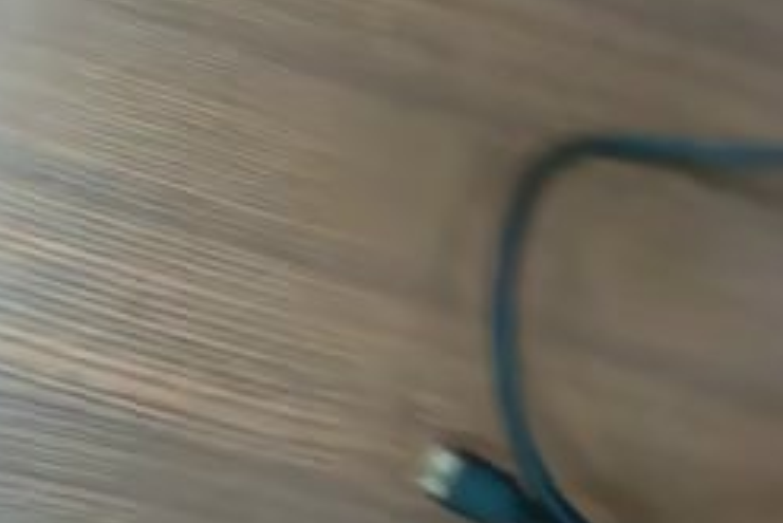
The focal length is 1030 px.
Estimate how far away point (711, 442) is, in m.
0.289
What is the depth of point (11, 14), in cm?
26.6
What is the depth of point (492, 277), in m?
0.283
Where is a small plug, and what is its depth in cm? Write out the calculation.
Pixel: (467, 483)
Endpoints: (426, 463), (537, 519)
Apparent size = √((537 − 426)² + (519 − 463)²) = 124 px
Physical size ≈ 3.4 cm
Depth = focal length × physical size ÷ apparent size = 1030 × 3.4 ÷ 124 = 28.2 cm
